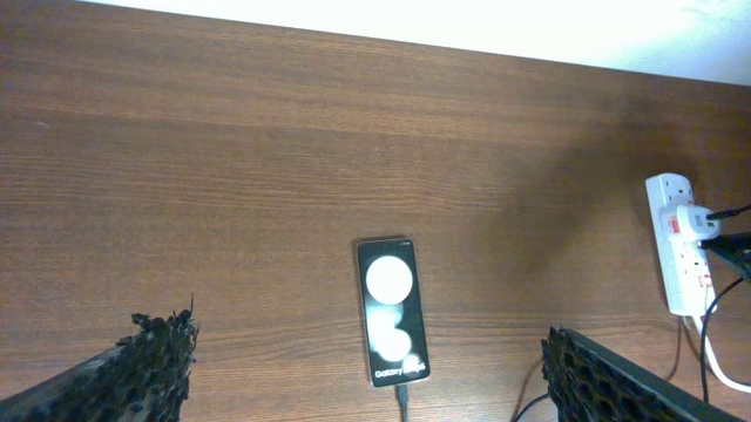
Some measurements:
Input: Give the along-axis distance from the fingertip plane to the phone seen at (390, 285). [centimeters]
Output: 30.0 cm
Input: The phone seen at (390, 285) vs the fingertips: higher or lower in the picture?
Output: Higher
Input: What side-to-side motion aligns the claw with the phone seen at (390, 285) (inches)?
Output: Right: 0.7 in
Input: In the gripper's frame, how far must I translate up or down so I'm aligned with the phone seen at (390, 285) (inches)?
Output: Down: 8.2 in
